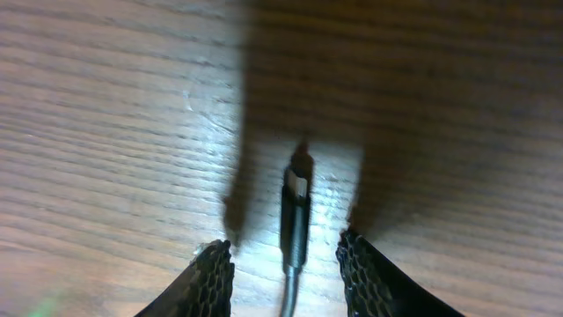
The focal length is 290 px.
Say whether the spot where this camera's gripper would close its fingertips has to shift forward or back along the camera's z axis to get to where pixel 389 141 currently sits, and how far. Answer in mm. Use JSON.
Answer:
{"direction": "back", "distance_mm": 21}

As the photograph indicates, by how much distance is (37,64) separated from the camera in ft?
0.249

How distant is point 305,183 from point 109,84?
0.198 ft

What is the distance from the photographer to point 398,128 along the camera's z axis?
0.071m

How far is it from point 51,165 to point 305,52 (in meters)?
0.092

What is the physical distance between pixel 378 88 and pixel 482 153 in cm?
3.2

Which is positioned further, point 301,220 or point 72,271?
point 72,271

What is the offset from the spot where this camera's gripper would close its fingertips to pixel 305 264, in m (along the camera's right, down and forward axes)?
(0.010, 0.004, 0.009)

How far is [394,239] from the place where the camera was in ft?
0.299

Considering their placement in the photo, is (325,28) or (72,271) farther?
(72,271)

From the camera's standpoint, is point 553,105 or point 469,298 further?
point 469,298

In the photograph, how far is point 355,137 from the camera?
0.074 m

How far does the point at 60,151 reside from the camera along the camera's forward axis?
0.091 m

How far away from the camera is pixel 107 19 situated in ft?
0.220

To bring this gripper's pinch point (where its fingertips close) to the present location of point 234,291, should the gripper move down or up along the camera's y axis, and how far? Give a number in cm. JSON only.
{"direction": "down", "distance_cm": 2.1}

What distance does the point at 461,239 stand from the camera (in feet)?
0.287

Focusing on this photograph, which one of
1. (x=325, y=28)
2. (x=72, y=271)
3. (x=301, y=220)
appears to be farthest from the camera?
(x=72, y=271)

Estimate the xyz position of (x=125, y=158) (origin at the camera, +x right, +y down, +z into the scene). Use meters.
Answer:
(-0.048, 0.000, 0.089)

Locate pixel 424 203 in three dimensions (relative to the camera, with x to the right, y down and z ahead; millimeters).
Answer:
(42, 14, 82)

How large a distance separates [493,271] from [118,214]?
0.130 meters

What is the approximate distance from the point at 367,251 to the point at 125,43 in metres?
0.083

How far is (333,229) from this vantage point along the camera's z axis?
3.64 inches

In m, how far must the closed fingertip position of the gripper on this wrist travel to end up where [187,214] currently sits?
0.035

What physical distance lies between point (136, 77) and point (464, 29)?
0.252 feet

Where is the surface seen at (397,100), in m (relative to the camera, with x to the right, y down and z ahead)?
(0.028, -0.013, 0.068)

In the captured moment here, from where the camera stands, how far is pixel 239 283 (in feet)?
0.378

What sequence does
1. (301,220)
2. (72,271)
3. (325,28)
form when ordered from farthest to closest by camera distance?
(72,271) → (301,220) → (325,28)
